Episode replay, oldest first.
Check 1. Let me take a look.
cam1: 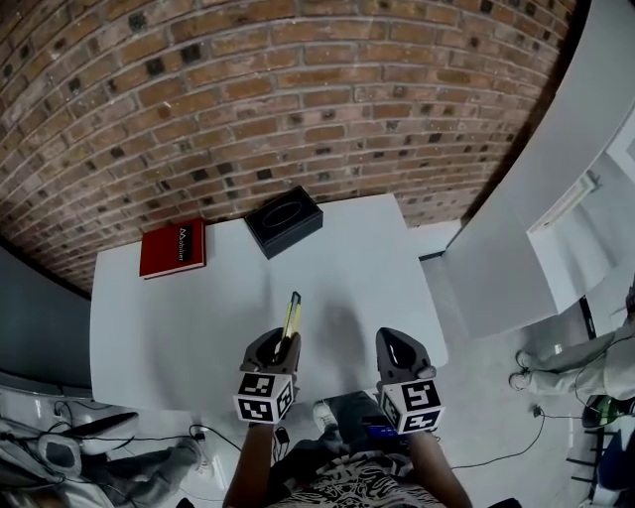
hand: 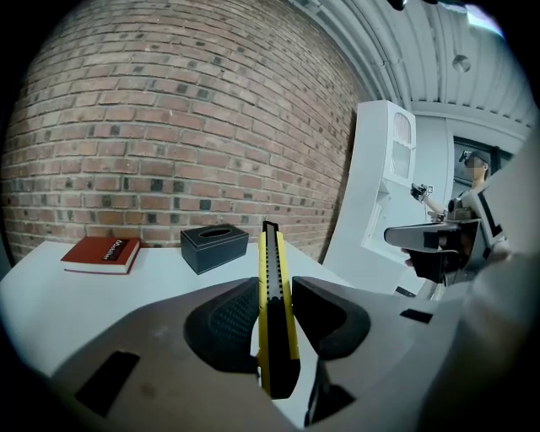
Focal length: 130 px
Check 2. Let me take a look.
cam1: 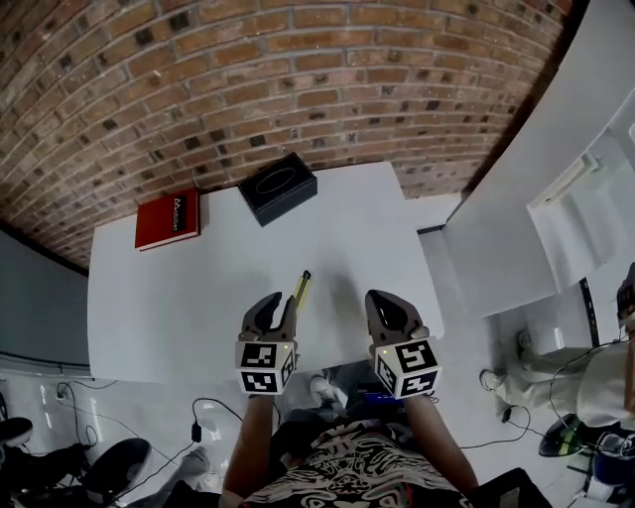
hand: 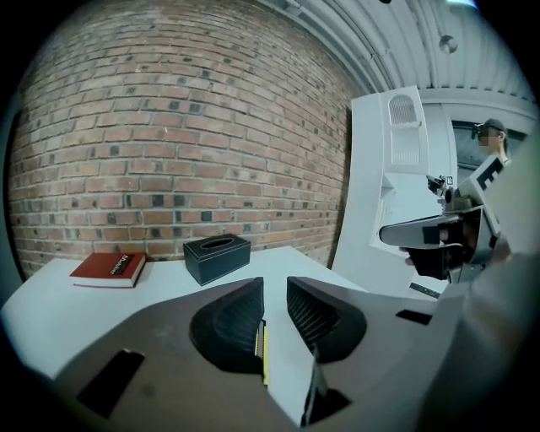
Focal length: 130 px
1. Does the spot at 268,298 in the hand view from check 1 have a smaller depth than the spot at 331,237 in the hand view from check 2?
yes
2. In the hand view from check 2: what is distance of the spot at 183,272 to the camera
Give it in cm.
about 35 cm
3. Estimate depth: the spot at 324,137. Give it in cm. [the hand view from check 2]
about 72 cm
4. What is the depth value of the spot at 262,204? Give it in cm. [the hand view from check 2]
about 58 cm
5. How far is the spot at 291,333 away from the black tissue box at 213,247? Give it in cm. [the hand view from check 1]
about 31 cm
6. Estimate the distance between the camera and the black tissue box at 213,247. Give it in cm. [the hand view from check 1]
about 34 cm
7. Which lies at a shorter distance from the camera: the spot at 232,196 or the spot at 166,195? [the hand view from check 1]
the spot at 166,195
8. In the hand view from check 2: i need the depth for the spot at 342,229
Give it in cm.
about 90 cm
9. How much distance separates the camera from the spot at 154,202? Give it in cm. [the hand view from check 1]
about 34 cm
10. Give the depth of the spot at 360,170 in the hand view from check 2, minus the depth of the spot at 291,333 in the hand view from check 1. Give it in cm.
70 cm
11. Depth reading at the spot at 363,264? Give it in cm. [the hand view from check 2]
about 75 cm
